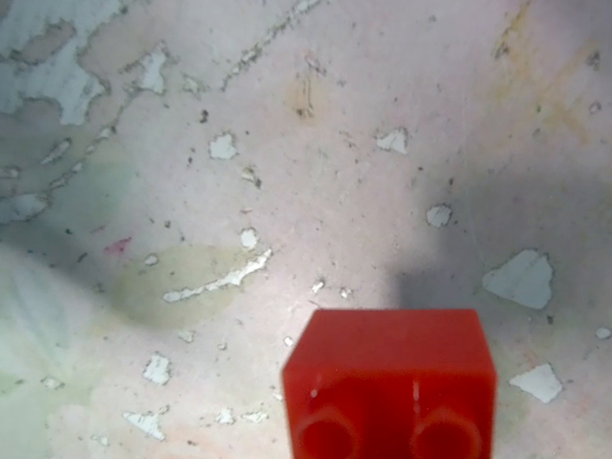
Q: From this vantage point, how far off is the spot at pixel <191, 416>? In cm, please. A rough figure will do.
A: 14
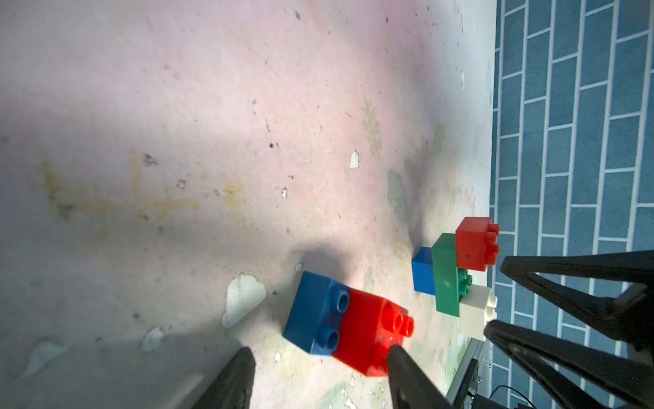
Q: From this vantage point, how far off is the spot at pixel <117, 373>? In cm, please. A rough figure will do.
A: 7
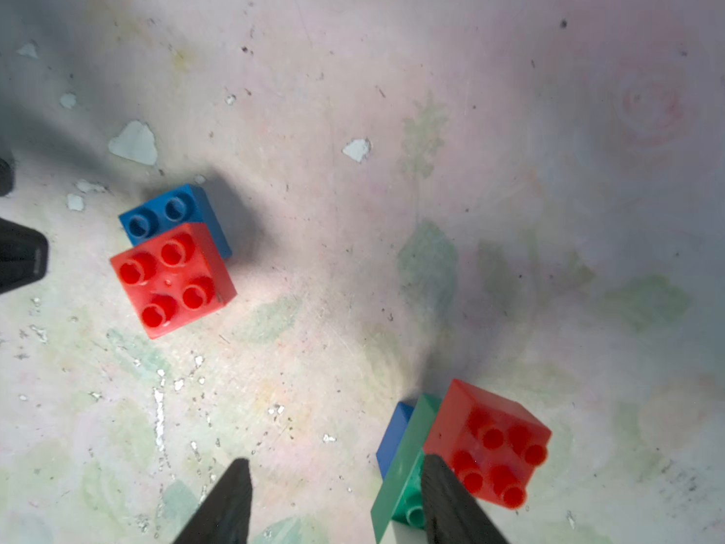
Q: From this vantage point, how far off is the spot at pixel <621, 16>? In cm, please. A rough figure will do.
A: 17
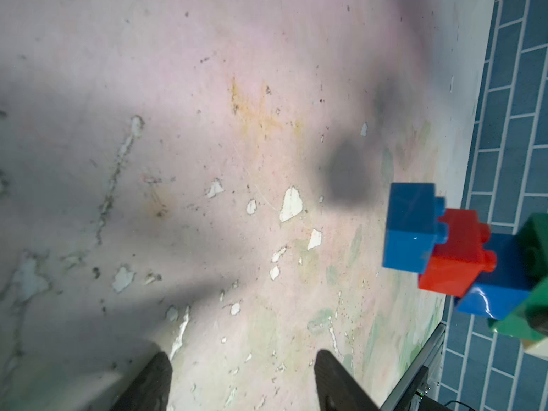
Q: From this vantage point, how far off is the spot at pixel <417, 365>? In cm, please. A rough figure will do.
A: 47
